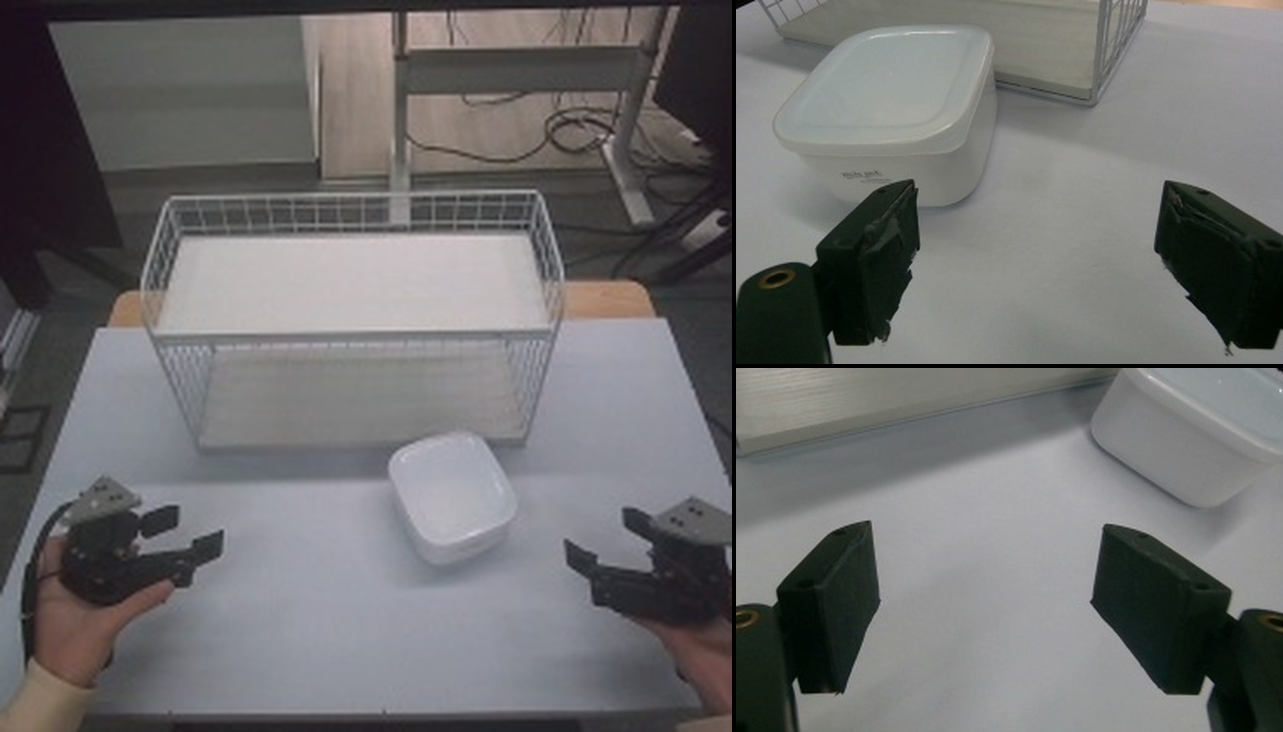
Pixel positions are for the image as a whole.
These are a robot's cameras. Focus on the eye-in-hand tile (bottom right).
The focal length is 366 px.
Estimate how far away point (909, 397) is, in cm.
23.9
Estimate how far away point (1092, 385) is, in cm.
33.4
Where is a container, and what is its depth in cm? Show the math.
Location: (1204, 427)
Edge pixels: (1118, 376), (1280, 463)
Apparent size = sqrt((1280 - 1118)^2 + (463 - 376)^2) = 184 px
Real size: about 11.2 cm
Distance from the camera = focal length * real size / apparent size = 366 * 11.2 / 184 = 22.3 cm
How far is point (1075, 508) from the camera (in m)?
0.24
